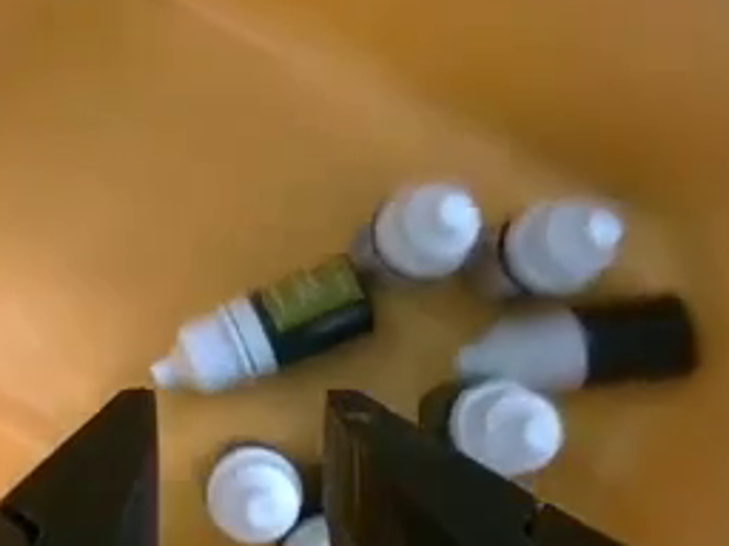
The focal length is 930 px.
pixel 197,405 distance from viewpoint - 20.5cm
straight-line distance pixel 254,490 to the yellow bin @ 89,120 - 9.3cm
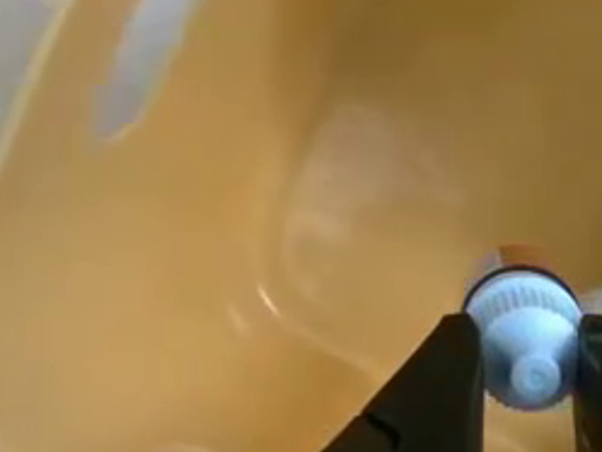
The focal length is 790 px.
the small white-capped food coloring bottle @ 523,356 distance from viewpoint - 9.9cm
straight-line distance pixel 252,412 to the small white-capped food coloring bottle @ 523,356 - 7.5cm
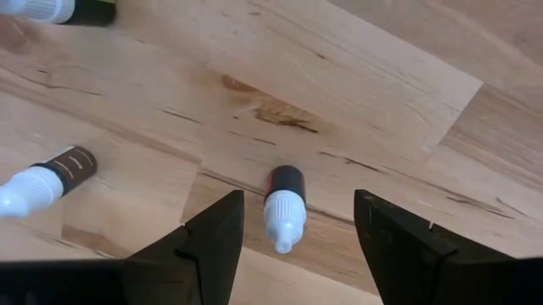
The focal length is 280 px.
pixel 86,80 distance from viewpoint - 12.7cm
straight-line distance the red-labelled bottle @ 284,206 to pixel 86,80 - 10.8cm
